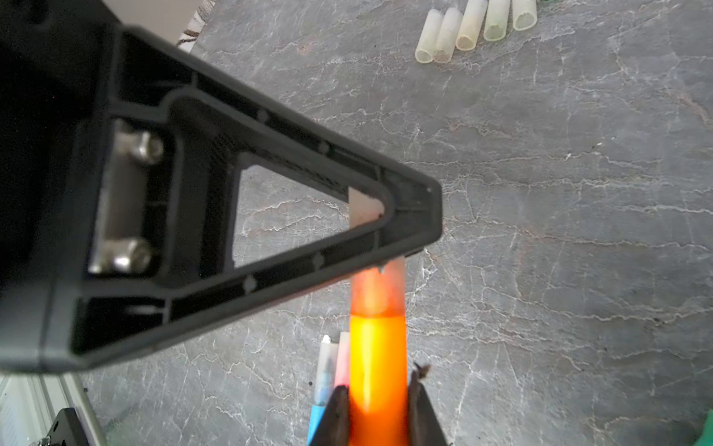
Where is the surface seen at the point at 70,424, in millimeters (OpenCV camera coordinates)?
(-299, 197, 369)

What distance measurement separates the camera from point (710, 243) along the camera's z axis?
13.9 centimetres

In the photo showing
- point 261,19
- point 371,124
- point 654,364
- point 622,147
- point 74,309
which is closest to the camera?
point 74,309

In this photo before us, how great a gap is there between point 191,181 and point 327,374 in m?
0.168

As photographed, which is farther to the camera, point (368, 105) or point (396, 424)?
point (368, 105)

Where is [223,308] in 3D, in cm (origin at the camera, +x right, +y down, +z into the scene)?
(-2.8, 1.7, 7.3)

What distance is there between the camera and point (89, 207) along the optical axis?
68 mm

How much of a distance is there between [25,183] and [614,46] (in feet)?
0.870

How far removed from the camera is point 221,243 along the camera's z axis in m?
0.096

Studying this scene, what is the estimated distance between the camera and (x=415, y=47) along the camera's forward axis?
0.273m

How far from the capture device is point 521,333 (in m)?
0.171

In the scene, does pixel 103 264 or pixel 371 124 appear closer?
pixel 103 264

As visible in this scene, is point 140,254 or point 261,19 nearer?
point 140,254

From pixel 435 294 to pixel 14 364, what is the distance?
17.9cm

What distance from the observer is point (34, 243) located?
69mm

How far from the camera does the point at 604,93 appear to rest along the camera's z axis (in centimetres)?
18.1

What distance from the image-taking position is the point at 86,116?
7.0 cm

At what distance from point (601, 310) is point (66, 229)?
0.201m

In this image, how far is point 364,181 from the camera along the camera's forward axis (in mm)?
86

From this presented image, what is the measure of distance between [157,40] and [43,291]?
53 mm

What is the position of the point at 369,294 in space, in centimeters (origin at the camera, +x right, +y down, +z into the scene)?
(0.4, 1.8, 8.8)

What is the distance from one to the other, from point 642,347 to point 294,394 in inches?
8.21

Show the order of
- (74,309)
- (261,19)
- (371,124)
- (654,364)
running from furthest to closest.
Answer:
(261,19) > (371,124) > (654,364) > (74,309)
